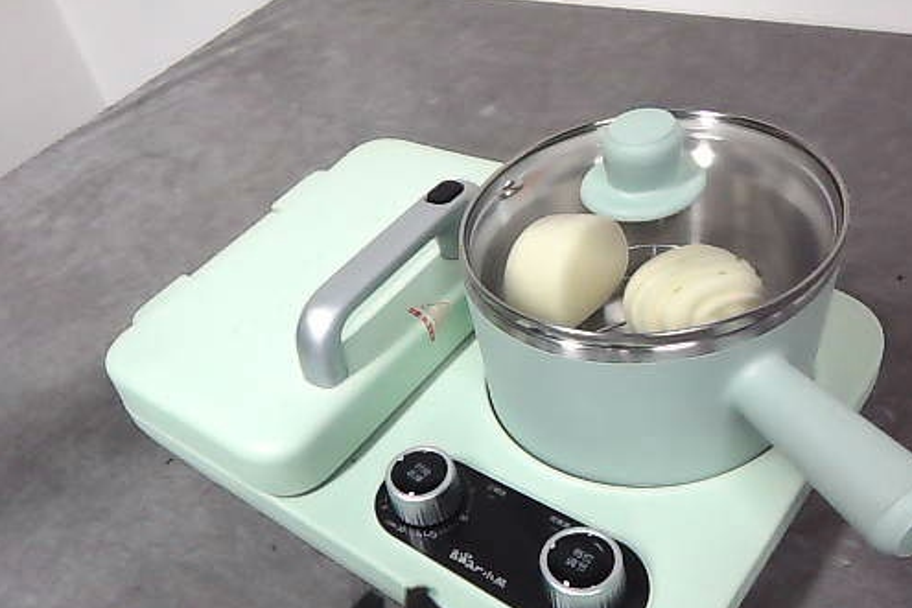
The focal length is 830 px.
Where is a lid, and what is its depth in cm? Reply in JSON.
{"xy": [734, 183], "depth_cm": 37.6}
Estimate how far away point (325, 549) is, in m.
0.41
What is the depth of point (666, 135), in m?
0.33
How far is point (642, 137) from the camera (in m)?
0.33
